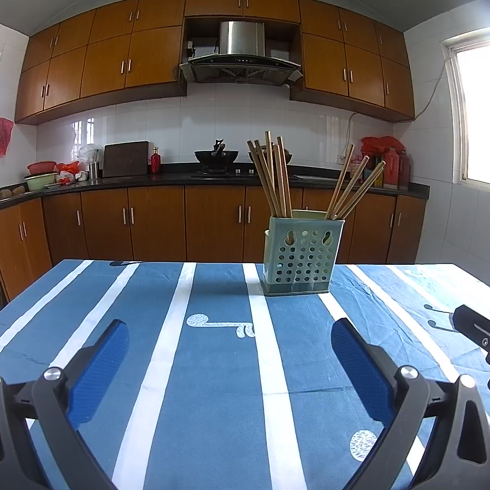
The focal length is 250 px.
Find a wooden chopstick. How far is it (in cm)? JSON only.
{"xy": [346, 210], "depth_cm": 37.6}
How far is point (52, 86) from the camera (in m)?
1.257
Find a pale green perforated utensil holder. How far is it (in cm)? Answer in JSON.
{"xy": [302, 245], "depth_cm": 39.4}
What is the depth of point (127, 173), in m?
1.836
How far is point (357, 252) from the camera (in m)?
1.658
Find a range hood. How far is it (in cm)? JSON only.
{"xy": [242, 61], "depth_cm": 128.3}
